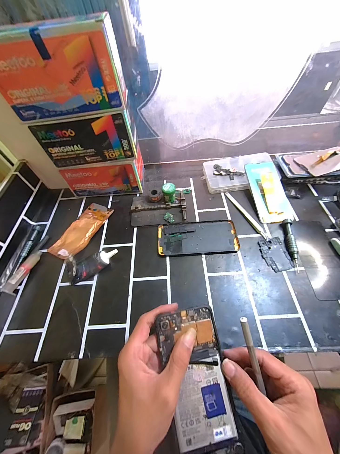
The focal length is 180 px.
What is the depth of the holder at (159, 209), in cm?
40.8
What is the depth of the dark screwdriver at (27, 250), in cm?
37.4
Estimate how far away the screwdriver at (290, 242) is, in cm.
34.0
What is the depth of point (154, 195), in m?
0.409
